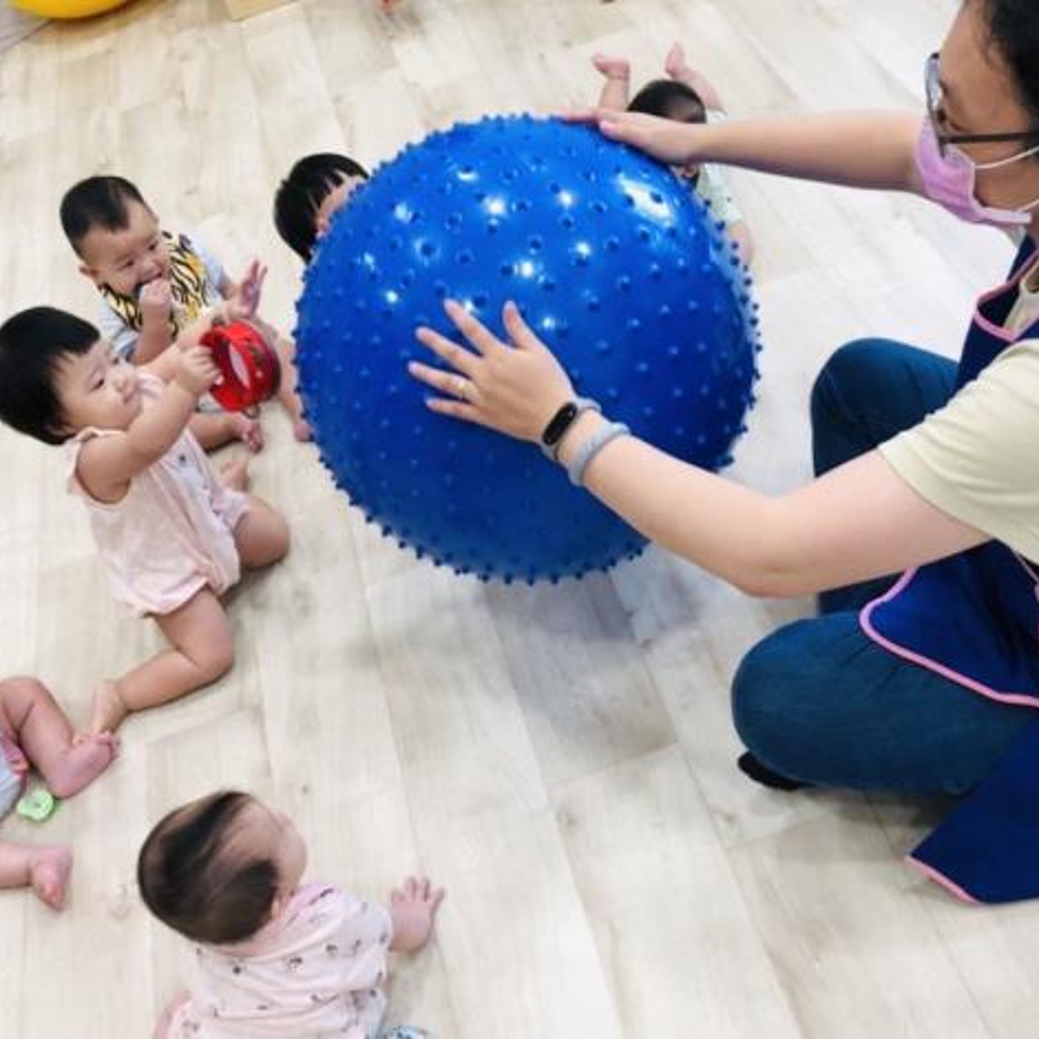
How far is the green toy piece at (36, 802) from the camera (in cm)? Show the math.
Edge pixels: (43, 783), (21, 819)
True size ≈ 6.6 cm
Size in pixels = √((43 - 21)² + (819 - 783)²) = 42 px
Focal length ≈ 1080 px
Distance from the camera = focal length × true size / size in pixels = 1080 × 6.6 / 42 = 169.7 cm
